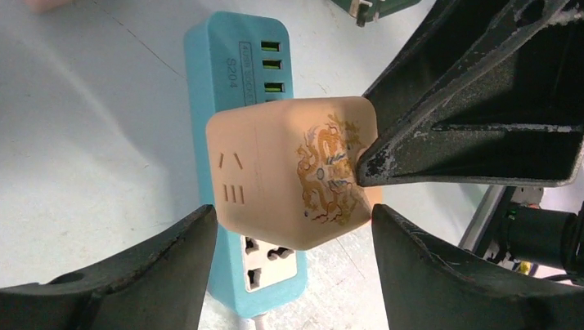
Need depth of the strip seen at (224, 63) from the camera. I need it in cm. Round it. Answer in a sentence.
From the lens, the strip seen at (224, 63) is about 17 centimeters away.
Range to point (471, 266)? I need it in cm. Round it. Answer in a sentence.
From the lens, point (471, 266) is about 8 centimeters away.
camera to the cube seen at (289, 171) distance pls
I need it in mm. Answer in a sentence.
The cube seen at (289, 171) appears at a camera distance of 123 millimeters.
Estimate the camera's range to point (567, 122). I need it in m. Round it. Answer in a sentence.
From where the picture was taken, point (567, 122) is about 0.12 meters away.
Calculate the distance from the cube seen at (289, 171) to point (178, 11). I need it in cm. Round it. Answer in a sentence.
Point (178, 11) lies at a distance from the cube seen at (289, 171) of about 12 centimeters.
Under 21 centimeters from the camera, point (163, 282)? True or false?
True.
